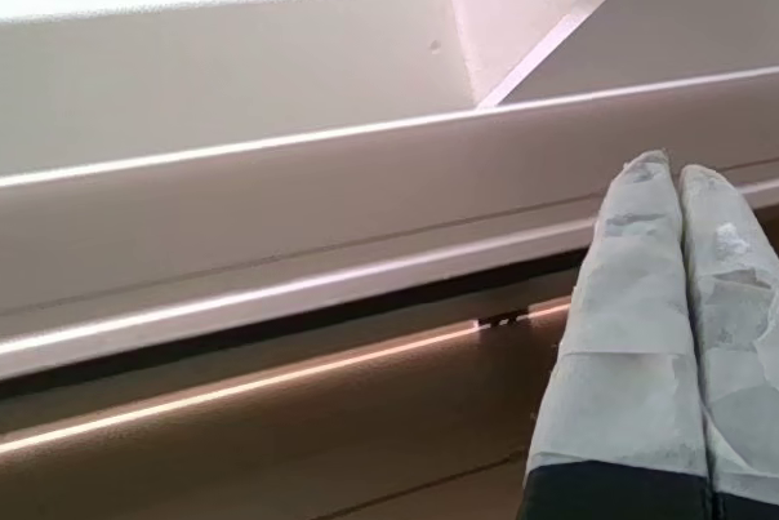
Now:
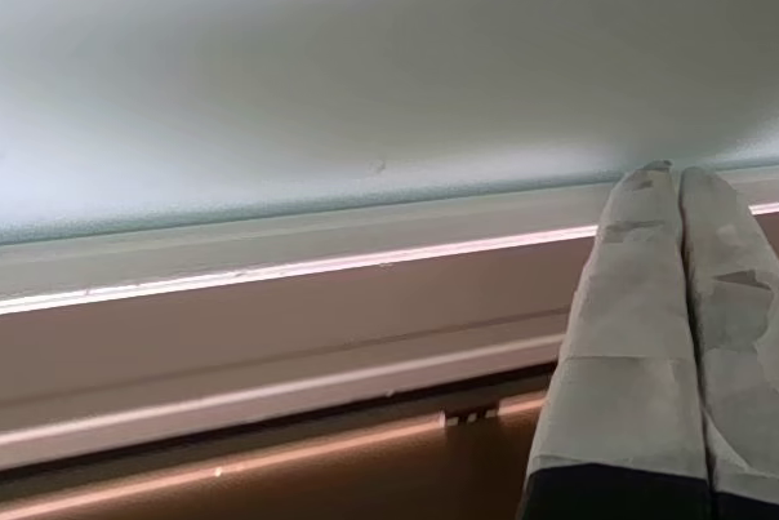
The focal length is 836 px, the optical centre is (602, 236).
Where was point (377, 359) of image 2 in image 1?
[431, 246]
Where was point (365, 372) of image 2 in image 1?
[422, 258]
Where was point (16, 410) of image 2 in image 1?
[117, 301]
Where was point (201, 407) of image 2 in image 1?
[279, 293]
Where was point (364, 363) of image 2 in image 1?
[420, 250]
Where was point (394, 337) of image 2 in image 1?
[445, 226]
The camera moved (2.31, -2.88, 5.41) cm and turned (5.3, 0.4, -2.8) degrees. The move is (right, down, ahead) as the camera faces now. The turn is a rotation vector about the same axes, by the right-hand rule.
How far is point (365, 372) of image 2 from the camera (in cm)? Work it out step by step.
Same point in image 1: (422, 258)
Lens distortion: small
Without the rotation = (422, 258) rotated by (-5.3, -0.4, 2.8) degrees = (412, 327)
Shift in x = 412 - 365 = 47 px
Pixels from centre = 412 - 602 = -190 px
Depth = (focal length · move right - pixels from centre · move ahead) / shift = (836 · 2.31 - (-190) · 5.41) / 47 = (1931.16 - (-1027.9)) / 47 = 2959.06 / 47 = 63.0 cm
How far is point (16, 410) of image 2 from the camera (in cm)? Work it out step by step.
Same point in image 1: (117, 301)
Lens distortion: too large to triangulate
Depth by eye ≈ 53.4 cm
